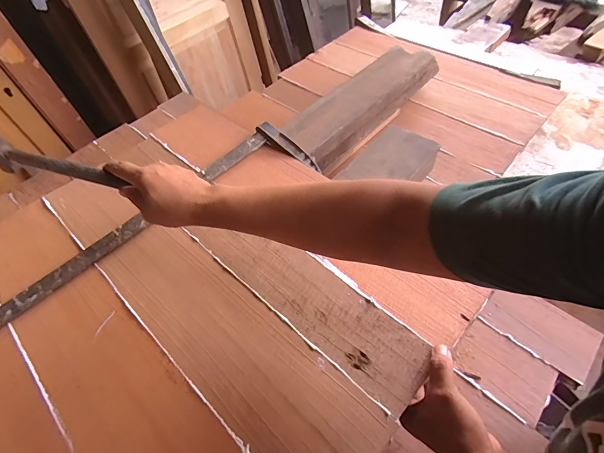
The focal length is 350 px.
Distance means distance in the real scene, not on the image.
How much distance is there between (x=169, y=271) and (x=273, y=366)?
223mm

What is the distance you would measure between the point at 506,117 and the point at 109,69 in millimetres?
1597

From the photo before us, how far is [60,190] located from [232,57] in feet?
5.05

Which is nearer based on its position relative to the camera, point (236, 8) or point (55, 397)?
point (55, 397)

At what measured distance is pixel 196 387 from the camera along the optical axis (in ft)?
1.38

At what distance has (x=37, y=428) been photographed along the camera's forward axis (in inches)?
16.03

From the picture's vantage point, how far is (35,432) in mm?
406

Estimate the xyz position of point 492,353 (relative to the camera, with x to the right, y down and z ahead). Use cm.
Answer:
(29.8, 19.8, 54.2)

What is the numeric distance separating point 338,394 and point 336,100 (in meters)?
0.65

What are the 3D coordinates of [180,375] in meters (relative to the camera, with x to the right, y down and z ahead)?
(-0.152, 0.185, 0.432)

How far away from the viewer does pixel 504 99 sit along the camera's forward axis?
90.7cm

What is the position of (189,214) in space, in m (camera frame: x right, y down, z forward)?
(-0.142, -0.015, 0.440)

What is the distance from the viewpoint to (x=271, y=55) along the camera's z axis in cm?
211.0

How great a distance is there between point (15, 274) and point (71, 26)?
1.41m

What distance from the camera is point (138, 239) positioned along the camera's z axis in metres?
0.57

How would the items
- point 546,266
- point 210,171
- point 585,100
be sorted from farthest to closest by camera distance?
point 585,100 > point 210,171 > point 546,266

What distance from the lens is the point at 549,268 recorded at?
0.803 ft

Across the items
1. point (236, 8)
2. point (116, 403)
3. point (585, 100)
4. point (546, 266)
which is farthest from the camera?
point (236, 8)

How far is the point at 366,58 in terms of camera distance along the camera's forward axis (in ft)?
3.55

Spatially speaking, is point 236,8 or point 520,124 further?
point 236,8

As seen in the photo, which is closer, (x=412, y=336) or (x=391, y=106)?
(x=412, y=336)

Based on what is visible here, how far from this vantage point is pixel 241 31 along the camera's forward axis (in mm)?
1935

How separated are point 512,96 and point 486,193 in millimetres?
810
